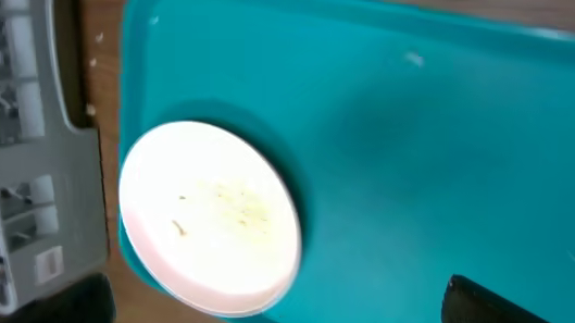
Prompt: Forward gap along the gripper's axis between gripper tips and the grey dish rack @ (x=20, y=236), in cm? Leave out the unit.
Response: 18.7

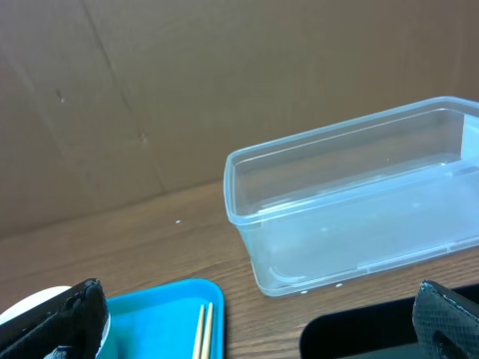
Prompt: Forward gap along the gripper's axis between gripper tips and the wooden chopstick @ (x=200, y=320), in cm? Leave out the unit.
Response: 16.6

